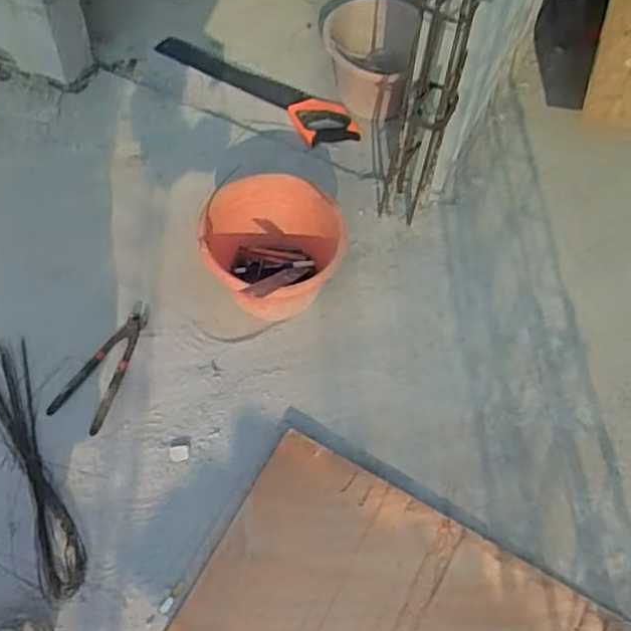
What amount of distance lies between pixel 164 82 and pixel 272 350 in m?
0.771

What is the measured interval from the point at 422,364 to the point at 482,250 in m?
0.285

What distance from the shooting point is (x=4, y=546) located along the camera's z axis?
3.205 feet

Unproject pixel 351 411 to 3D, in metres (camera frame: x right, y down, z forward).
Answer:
(0.058, 0.157, 1.101)

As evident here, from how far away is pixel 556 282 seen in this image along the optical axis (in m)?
1.239

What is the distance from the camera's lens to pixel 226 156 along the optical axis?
142.7cm

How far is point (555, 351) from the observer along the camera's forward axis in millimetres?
1167

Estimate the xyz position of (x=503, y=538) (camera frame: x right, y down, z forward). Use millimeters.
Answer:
(281, 332, 1006)

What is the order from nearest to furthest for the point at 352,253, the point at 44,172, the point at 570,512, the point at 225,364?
the point at 570,512 → the point at 225,364 → the point at 352,253 → the point at 44,172

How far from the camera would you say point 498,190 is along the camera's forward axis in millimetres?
1351

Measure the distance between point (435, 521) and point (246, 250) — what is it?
0.570 metres

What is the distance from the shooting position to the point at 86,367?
1130 mm

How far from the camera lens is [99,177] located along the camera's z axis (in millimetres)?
1408

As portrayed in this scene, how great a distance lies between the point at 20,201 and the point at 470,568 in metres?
1.113

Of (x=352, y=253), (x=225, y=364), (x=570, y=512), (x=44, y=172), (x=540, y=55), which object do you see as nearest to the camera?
(x=570, y=512)

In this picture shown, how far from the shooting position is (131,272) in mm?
1291

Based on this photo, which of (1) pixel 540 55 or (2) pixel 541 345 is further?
(1) pixel 540 55

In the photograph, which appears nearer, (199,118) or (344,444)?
(344,444)

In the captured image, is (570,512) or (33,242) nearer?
(570,512)

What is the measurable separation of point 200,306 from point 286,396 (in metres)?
0.240

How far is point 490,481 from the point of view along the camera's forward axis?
1050 mm

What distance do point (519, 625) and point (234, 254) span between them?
725 millimetres

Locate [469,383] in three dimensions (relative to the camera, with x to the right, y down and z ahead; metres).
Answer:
(0.261, 0.115, 1.136)
